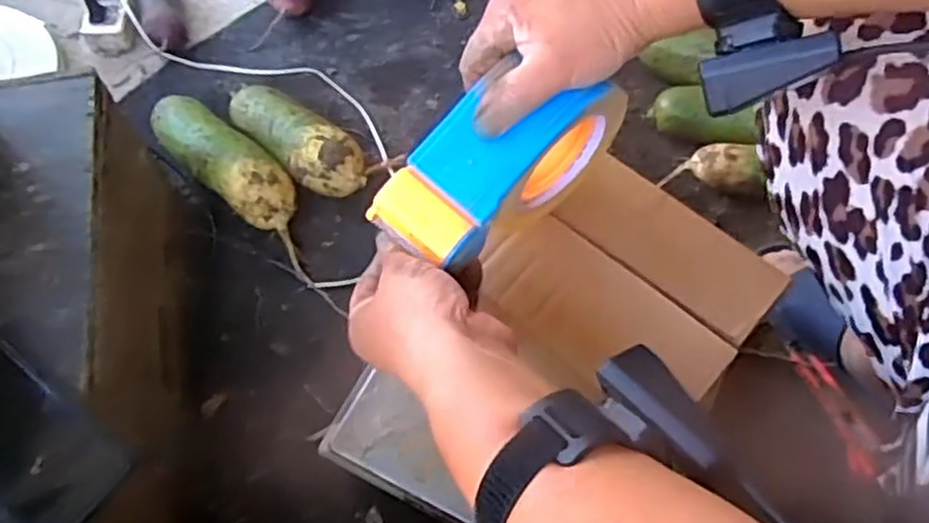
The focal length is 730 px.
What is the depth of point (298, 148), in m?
0.84
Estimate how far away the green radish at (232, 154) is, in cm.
85.5
